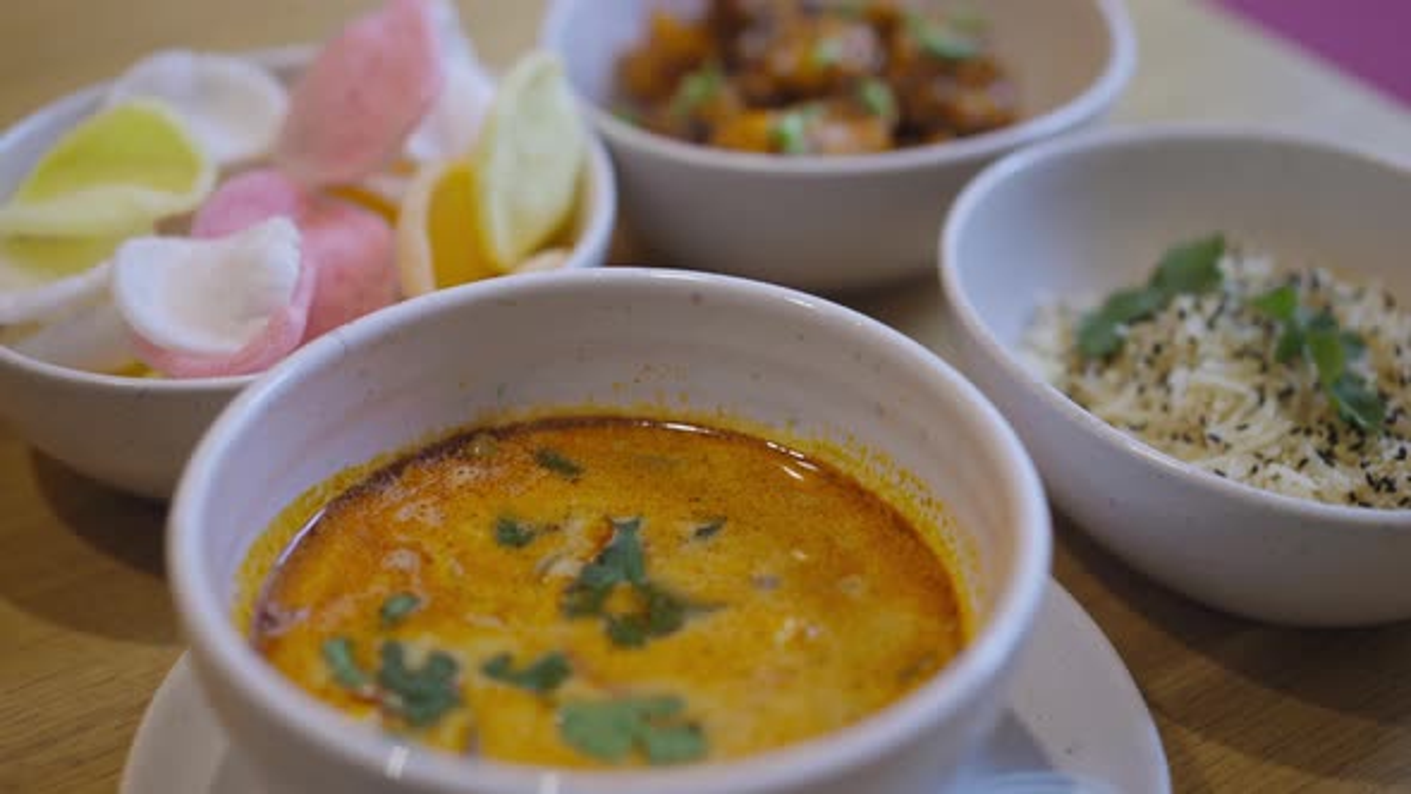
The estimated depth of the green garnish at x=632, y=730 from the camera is 30.8 centimeters.
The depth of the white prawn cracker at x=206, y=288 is 40.3 centimeters.
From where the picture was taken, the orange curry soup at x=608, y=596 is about 33.5 centimeters away.
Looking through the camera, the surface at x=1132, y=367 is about 44.6 centimeters away.
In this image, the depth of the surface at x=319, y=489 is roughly 34.7 centimeters.
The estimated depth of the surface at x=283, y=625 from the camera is 32.7 centimeters.
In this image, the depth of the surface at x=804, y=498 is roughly 36.1 centimeters.
